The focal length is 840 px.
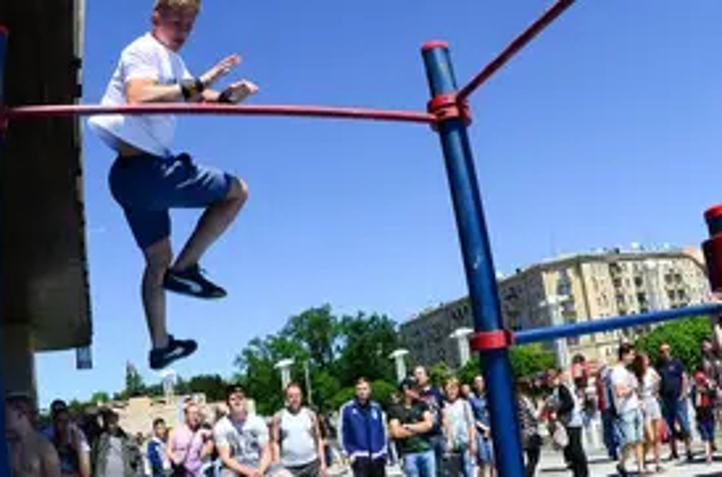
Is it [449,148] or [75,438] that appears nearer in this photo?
[449,148]

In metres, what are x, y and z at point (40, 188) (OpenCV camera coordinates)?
(-4.97, -0.75, 13.09)

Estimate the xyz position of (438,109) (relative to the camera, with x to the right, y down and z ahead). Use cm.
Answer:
(30, -49, 333)

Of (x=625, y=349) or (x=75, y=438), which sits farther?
(x=625, y=349)

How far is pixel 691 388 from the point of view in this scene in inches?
541

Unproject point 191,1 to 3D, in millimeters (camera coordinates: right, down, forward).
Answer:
(-682, -938, 3451)

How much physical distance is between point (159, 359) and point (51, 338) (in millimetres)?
28374

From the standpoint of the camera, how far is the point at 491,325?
320cm

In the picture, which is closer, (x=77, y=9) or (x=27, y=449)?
(x=27, y=449)

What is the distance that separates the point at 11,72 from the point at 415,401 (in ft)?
20.0

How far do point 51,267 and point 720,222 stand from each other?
17.4 m

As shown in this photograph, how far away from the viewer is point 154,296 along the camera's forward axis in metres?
3.60

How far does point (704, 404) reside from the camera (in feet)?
41.8

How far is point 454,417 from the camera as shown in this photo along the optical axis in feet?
35.9

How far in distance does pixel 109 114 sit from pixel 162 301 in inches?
36.2

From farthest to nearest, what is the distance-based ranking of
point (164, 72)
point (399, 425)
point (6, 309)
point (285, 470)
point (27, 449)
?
1. point (6, 309)
2. point (399, 425)
3. point (285, 470)
4. point (27, 449)
5. point (164, 72)

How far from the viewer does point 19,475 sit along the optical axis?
574 cm

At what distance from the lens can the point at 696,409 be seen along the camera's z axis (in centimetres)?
1309

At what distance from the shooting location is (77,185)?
12.2m

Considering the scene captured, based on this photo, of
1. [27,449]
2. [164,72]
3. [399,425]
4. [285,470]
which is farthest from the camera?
[399,425]

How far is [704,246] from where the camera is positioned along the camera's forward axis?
91.6 inches

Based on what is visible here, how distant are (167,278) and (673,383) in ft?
34.0

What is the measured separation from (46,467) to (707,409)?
1010 centimetres
